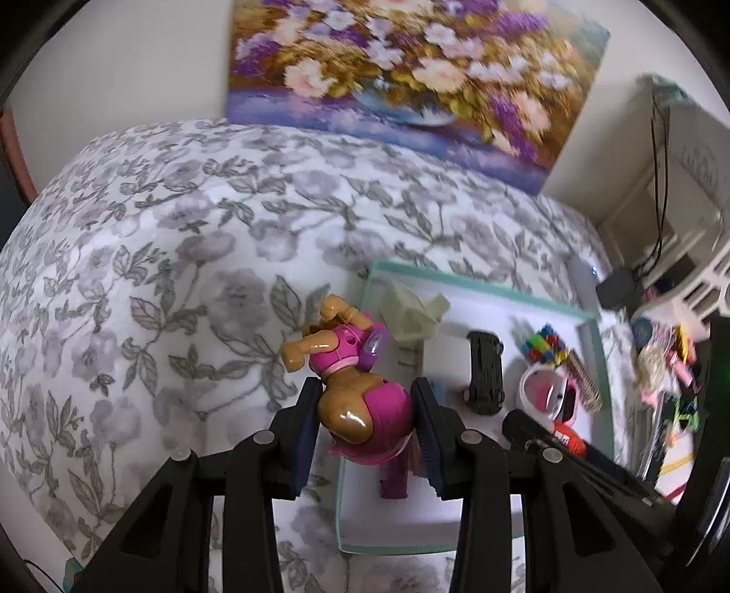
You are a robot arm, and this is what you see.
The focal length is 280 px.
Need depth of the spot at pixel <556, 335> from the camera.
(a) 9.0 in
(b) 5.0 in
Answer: a
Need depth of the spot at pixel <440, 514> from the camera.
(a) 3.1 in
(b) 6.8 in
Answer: b
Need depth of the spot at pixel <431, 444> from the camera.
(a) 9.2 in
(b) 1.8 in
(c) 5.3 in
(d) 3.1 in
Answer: d
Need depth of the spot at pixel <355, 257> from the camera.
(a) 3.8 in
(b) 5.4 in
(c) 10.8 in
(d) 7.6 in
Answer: c
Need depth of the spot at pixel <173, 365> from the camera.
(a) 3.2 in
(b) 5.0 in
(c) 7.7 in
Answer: c
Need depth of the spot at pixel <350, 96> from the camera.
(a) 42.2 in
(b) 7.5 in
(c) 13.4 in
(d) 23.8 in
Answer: c
